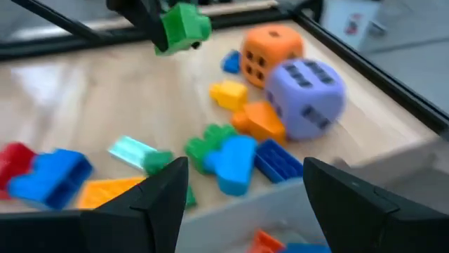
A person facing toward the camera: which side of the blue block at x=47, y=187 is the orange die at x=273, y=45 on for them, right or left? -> left
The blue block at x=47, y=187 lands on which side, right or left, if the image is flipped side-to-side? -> right
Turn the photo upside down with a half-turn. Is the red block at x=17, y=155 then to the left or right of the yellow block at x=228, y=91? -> right
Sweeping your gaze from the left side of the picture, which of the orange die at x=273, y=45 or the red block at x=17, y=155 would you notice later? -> the orange die
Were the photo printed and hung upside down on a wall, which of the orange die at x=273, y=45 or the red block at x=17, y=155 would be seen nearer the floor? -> the orange die
